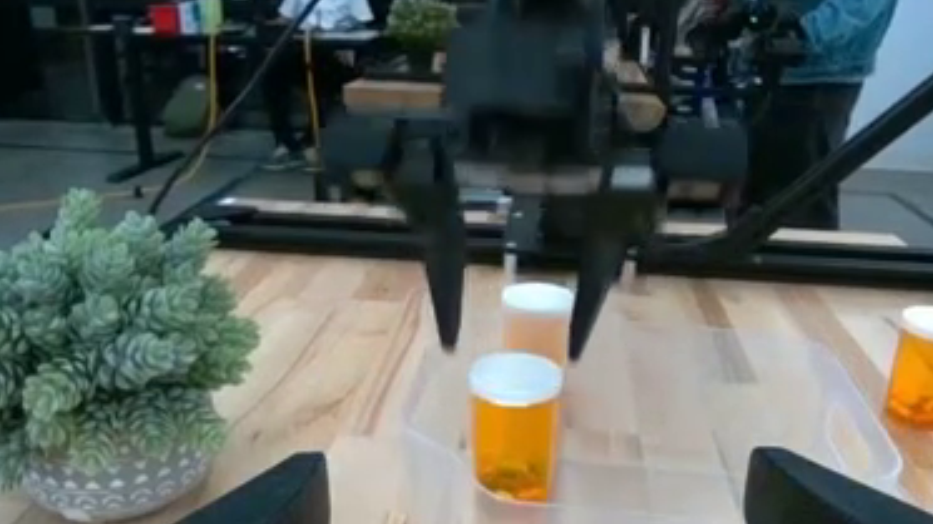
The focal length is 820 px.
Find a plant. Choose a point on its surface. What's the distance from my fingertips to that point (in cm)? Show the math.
Where the fingertips would meet: at (548, 489), depth ~ 11.0 cm
Plant: at (66, 352), depth ~ 33.9 cm
Ahead = object depth - fingertip depth = 33.9 - 11.0 = 22.9 cm
Right of the fingertips ~ -18.1 cm
Down from the fingertips ~ -1.7 cm
Total distance = sqrt(ahead**2 + right**2 + down**2) = sqrt(22.9**2 + (-18.1)**2 + (-1.7)**2) = 29.2 cm
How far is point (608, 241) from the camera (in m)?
0.354
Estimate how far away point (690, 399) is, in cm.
53.7
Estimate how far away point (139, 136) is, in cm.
428.9
